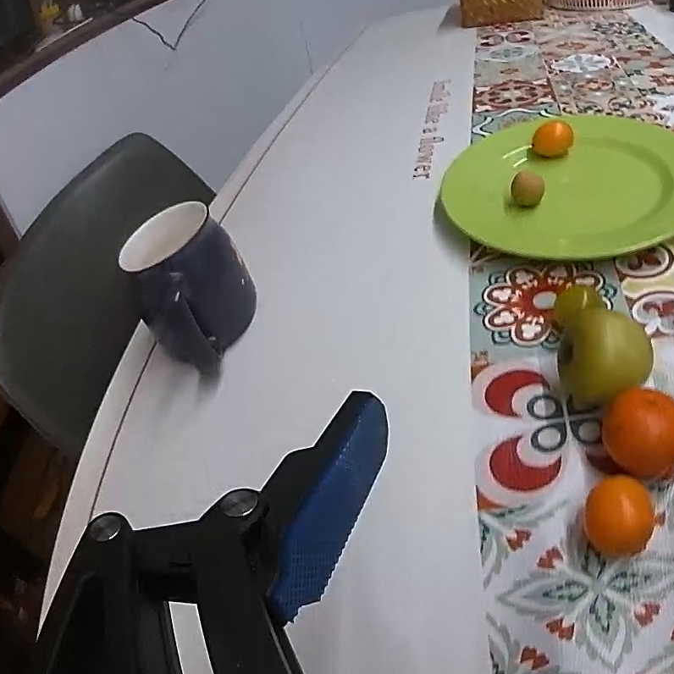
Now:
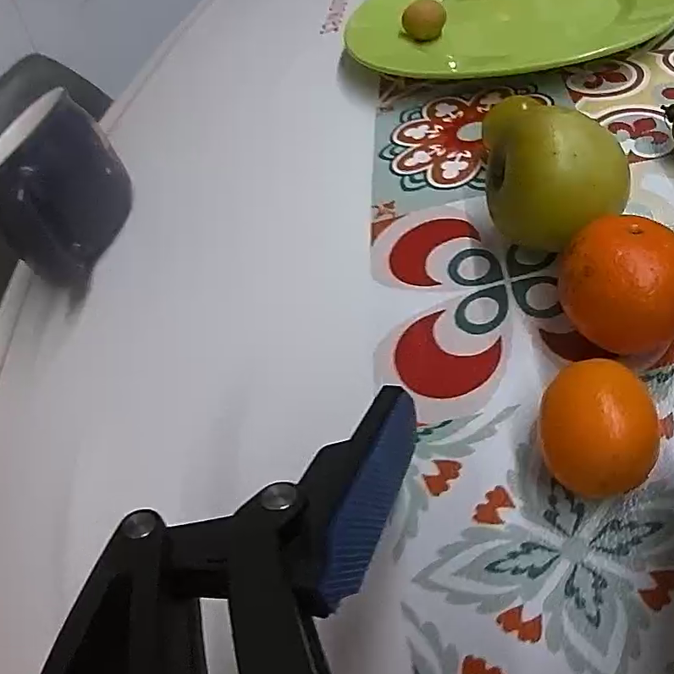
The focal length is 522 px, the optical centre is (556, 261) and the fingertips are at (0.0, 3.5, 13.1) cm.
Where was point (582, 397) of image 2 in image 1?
[610, 497]
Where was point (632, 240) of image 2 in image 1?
[648, 407]
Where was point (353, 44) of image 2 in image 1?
[448, 207]
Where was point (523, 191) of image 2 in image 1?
[583, 372]
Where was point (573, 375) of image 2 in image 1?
[606, 484]
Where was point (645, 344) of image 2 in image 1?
[652, 467]
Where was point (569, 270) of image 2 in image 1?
[608, 424]
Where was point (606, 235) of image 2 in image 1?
[633, 402]
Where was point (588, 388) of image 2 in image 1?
[614, 491]
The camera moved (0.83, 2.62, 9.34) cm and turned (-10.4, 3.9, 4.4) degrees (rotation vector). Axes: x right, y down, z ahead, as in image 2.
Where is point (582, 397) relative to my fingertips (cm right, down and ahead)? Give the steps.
Match in image 1: (610, 497)
Lens distortion: too large to triangulate
Estimated depth ≈ 11.9 cm
Right of the camera = (x - centre x) * depth / focal length = (582 - 556) * 11.9 / 522 = 0.6 cm
Down from the camera = (y - centre y) * depth / focal length = (397 - 261) * 11.9 / 522 = 3.1 cm
Offset = (right, down, depth) - fingertips = (0.6, 3.1, 11.9) - (0.0, 3.5, 13.1) = (0.6, -0.4, -1.2) cm
Between the fingers? yes
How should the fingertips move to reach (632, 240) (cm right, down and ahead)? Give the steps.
Match in image 1: (648, 407)
Lens distortion: too large to triangulate
Estimated depth ≈ 13.8 cm
Right of the camera = (x - centre x) * depth / focal length = (632 - 556) * 13.8 / 522 = 2.0 cm
Down from the camera = (y - centre y) * depth / focal length = (240 - 261) * 13.8 / 522 = -0.6 cm
Offset = (right, down, depth) - fingertips = (2.0, -0.6, 13.8) - (0.0, 3.5, 13.1) = (2.0, -4.1, 0.7) cm
Between the fingers? no
